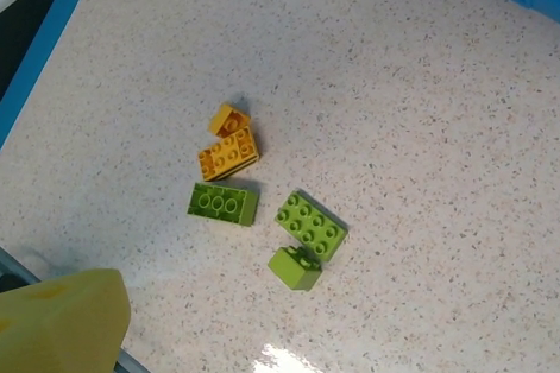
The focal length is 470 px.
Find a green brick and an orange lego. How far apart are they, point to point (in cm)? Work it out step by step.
Green brick: at (306, 221), depth: about 40.6 cm
Orange lego: at (230, 156), depth: about 44.7 cm
Offset in the image plane: about 9.4 cm
Depth offset = 44.7 - 40.6 = 4.1 cm
Total distance = sqrt(offset in the image plane^2 + depth offset^2) = sqrt(9.4^2 + 4.1^2) = 10.3 cm
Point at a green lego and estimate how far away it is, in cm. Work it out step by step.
Location: (293, 265)
Edge pixels: (278, 250), (313, 284)
Span in pixels = sqrt((313 - 278)^2 + (284 - 250)^2) = 49 px
Actual span: about 4.1 cm
Distance from the camera = focal length * actual span / span in pixels = 470 * 4.1 / 49 = 39.3 cm
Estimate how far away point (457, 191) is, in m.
0.373
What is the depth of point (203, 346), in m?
0.419
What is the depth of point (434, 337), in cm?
34.6
